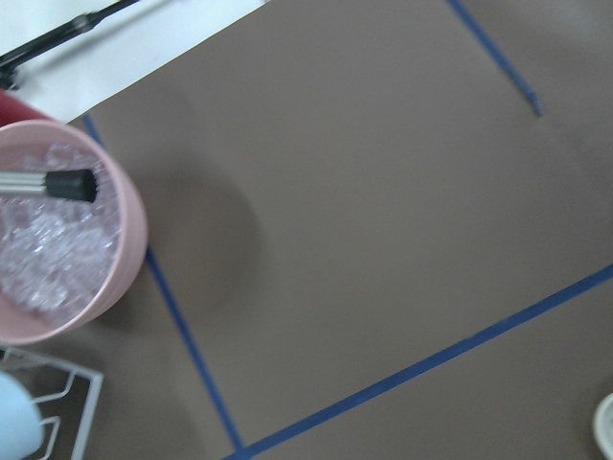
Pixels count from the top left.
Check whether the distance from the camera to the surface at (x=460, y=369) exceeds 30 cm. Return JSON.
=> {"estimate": true}
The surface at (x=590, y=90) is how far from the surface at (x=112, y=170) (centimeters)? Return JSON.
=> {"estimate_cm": 42.6}
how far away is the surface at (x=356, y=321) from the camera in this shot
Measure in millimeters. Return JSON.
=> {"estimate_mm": 407}
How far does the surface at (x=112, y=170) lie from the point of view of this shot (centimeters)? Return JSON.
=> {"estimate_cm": 37.2}
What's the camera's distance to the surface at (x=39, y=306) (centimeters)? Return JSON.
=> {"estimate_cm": 41.4}
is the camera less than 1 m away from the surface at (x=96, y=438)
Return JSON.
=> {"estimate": true}
